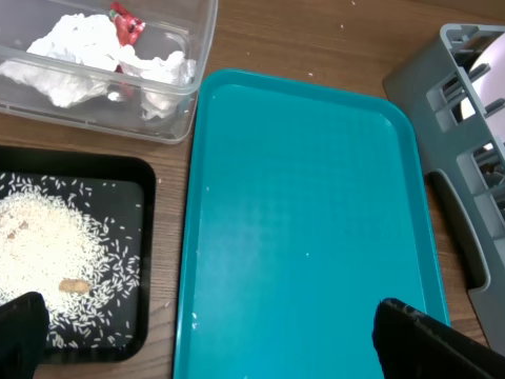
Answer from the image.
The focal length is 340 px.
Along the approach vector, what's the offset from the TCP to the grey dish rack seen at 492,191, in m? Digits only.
0.275

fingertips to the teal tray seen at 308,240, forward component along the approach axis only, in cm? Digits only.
25.4

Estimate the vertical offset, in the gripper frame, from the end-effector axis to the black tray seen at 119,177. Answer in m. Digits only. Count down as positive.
0.075

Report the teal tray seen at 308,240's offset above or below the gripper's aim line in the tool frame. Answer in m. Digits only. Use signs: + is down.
0.150

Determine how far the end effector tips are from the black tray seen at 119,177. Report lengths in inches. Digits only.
11.4

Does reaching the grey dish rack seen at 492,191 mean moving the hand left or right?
right

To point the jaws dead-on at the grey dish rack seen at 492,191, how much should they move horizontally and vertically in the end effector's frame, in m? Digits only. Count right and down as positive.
0.319, 0.098

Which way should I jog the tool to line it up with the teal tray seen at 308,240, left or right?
right

